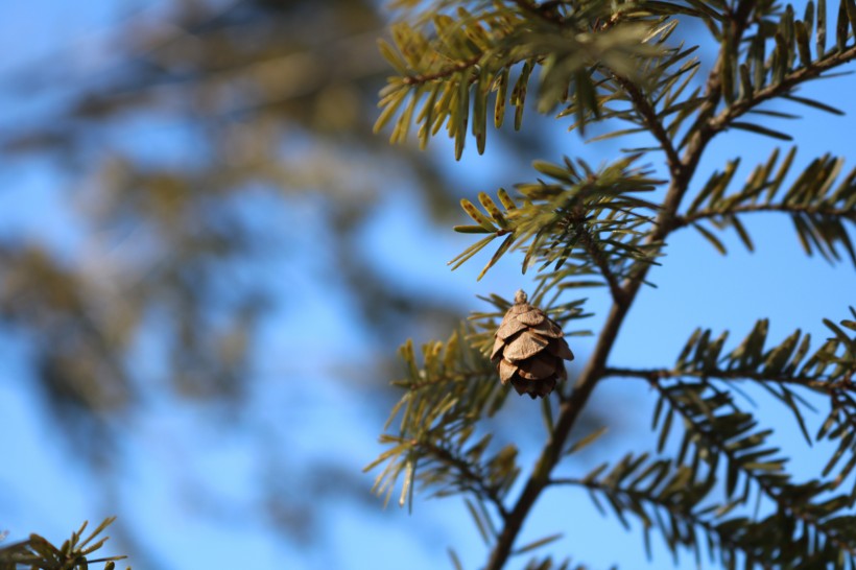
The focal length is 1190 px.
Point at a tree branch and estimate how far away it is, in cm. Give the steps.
Pixel: (607, 334)
Opposite edges: (494, 568), (749, 4)
Apparent size = sqrt((749 - 494)^2 + (568 - 4)^2) = 619 px
Real size ≈ 12.0 cm
Distance = focal length * real size / apparent size = 1190 * 12.0 / 619 = 23.1 cm
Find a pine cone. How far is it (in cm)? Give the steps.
Pixel: (529, 350)
Opposite edges: (517, 292), (541, 396)
Apparent size = sqrt((541 - 517)^2 + (396 - 292)^2) = 107 px
Real size ≈ 1.8 cm
Distance = focal length * real size / apparent size = 1190 * 1.8 / 107 = 20.0 cm
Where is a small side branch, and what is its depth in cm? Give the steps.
Pixel: (663, 506)
Opposite edges: (552, 479), (771, 565)
Apparent size = sqrt((771 - 552)^2 + (565 - 479)^2) = 235 px
Real size ≈ 4.8 cm
Distance = focal length * real size / apparent size = 1190 * 4.8 / 235 = 24.3 cm
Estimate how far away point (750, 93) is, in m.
0.210
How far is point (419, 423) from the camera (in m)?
0.232
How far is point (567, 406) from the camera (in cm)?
23.5
